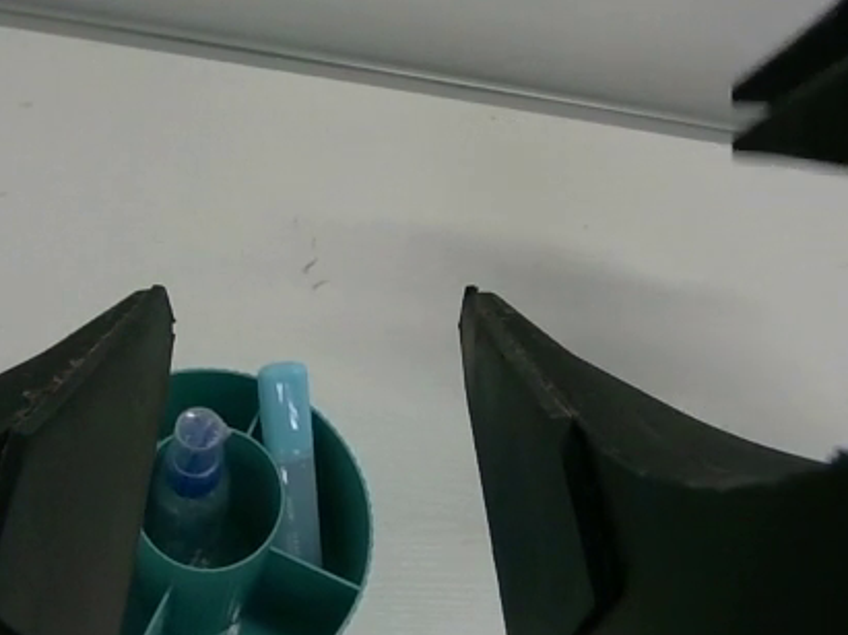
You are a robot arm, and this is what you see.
(1) Would the light-blue stick seen at (287, 458) be cut away before the middle if you cropped the photo bit by bit from its right side?
Solution: No.
(2) If someone looks at a mirrored copy of this photo, which side, left or right, should they search for the light-blue stick seen at (287, 458)?
Solution: Right.
(3) If this image loads line by line from the bottom up, which of the cup seen at (302, 611) or the light-blue stick seen at (287, 458) appears on screen first?
Solution: The cup.
